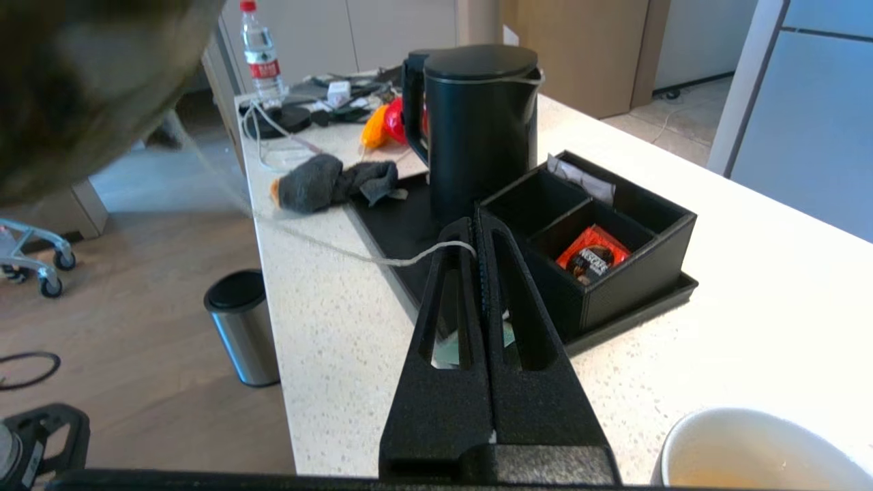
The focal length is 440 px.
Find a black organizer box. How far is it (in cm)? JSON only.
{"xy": [547, 209], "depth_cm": 47.7}
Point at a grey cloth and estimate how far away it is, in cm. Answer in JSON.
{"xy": [316, 186], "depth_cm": 58.9}
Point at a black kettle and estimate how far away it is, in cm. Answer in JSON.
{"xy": [477, 82], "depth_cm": 41.4}
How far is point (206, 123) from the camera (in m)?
3.546
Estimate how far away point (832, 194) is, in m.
1.296
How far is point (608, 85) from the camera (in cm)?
275.4
